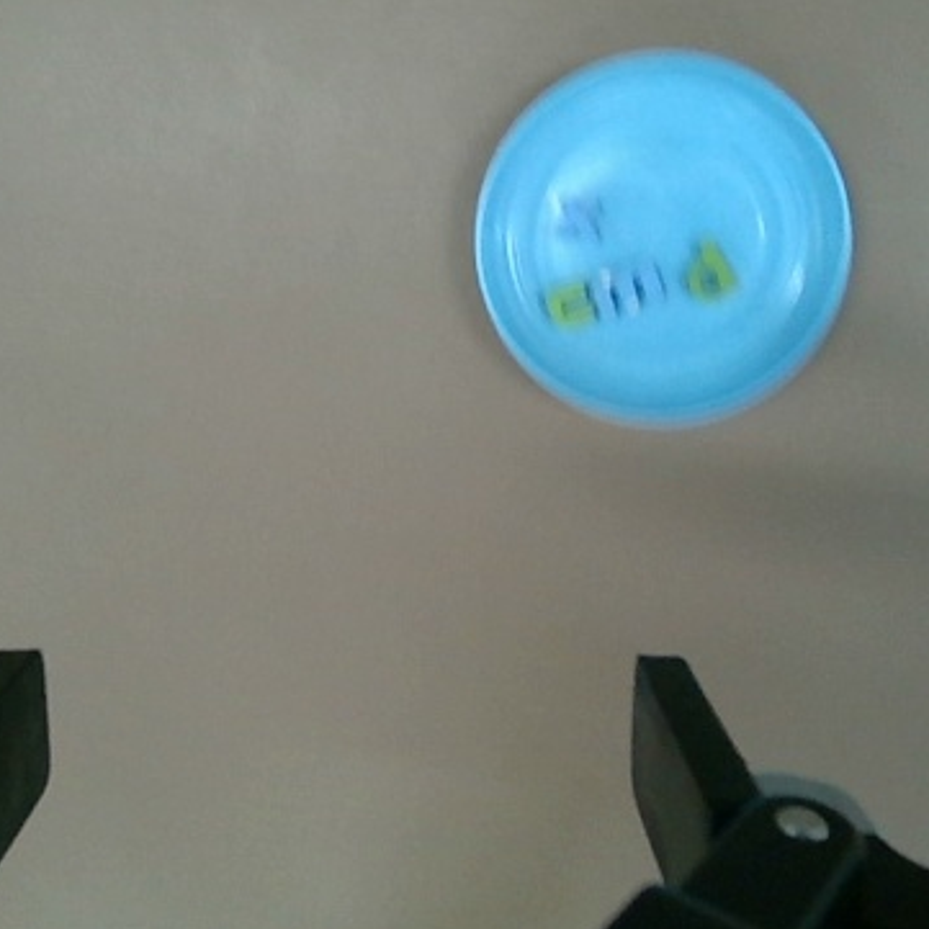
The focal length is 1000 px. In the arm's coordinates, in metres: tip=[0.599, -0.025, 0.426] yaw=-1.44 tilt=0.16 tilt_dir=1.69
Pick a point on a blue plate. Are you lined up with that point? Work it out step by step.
Blue plate: pixel (665, 209)
Where the gripper would land: (502, 376)
Offset right in the picture ~ 0.092 m
Offset up in the picture ~ 0.097 m
Picture right, in the arm's axes = (cos(yaw), sin(yaw)) = (cos(-1.44), sin(-1.44)) = (0.130, -0.991)
Picture up, in the arm's axes = (-sin(yaw), cos(yaw)) = (0.991, 0.130)
Move = offset right * picture right + offset up * picture up = 0.092 * (0.130, -0.991) + 0.097 * (0.991, 0.130) = (0.108, -0.079) m
Goal = tip + move = (0.599, -0.025) + (0.108, -0.079) = (0.707, -0.104) m
Distance to move = sqrt(0.108**2 + (-0.079)**2) = 0.134 m
Lined up (within 0.02 m)? 0.134 >= 0.02, so no
